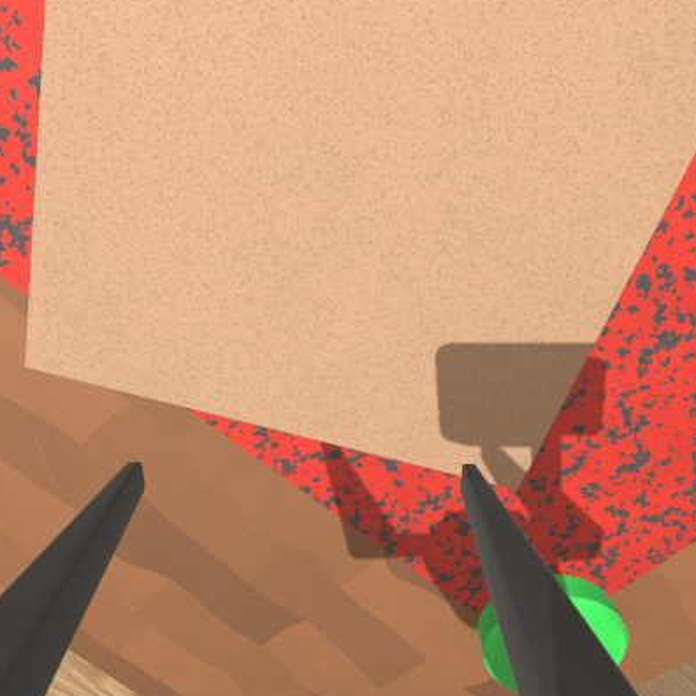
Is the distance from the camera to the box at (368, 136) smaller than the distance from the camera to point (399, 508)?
Yes
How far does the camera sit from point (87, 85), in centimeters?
17.1 centimeters
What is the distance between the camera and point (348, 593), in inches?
13.6 inches
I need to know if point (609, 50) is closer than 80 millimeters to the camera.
No
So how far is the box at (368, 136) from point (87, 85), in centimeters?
9.1 centimeters
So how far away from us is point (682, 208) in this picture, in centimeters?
24.8 centimeters
